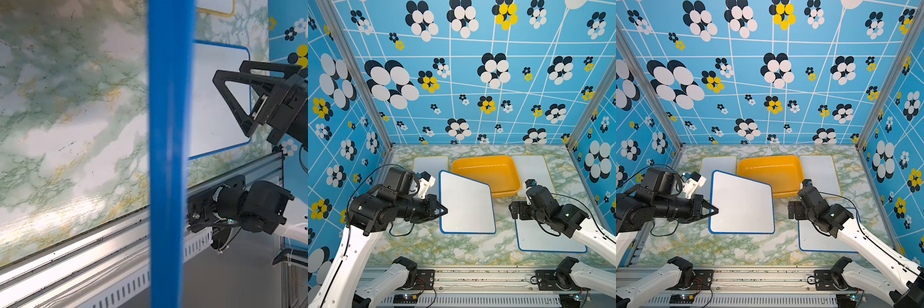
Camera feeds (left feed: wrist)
i need the depth for the spot at x=292, y=112
A: 6.8 centimetres
B: 65.1 centimetres
C: 14.5 centimetres
D: 30.7 centimetres
=> D
Is it the case that the spot at x=91, y=162 lies farther from the camera than the spot at x=234, y=214?
A: Yes
B: No
=> B
Of the spot at x=258, y=117 and the spot at x=36, y=132, which sits deeper in the scene?
A: the spot at x=258, y=117
B: the spot at x=36, y=132
=> B
How far is the spot at x=92, y=136 from where the picture was taken?
A: 20.4 centimetres
B: 29.4 centimetres
C: 61.2 centimetres
D: 42.4 centimetres
=> D
Distance between the spot at x=91, y=162 and the spot at x=57, y=290 please
A: 17.5 centimetres
B: 73.7 centimetres
C: 35.9 centimetres
D: 8.6 centimetres
=> A
Estimate the camera's range to the spot at x=57, y=290.
A: 70.7 centimetres
B: 39.6 centimetres
C: 126.2 centimetres
=> B
